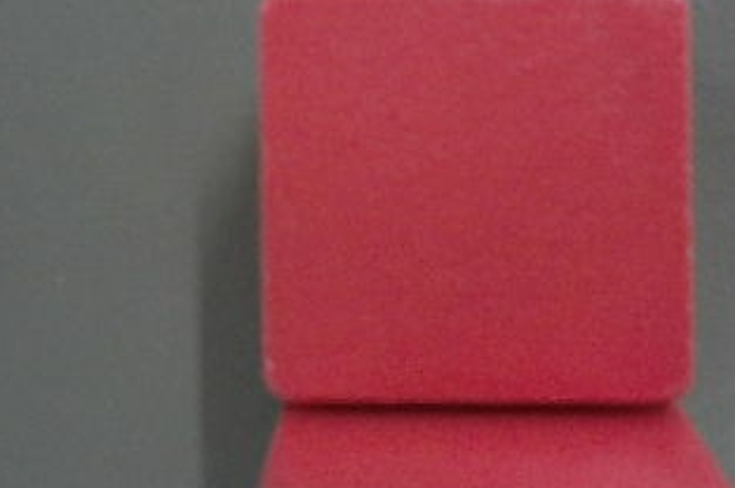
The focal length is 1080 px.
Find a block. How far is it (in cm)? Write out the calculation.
Position in the image: (475, 165)
Opposite edges: (264, 197), (689, 197)
Apparent size = 689 - 264 = 425 px
Physical size ~ 5.1 cm
Distance from the camera = focal length * physical size / apparent size = 1080 * 5.1 / 425 = 13.0 cm
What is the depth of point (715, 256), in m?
0.177
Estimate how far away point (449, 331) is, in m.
0.131
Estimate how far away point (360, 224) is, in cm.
13.1
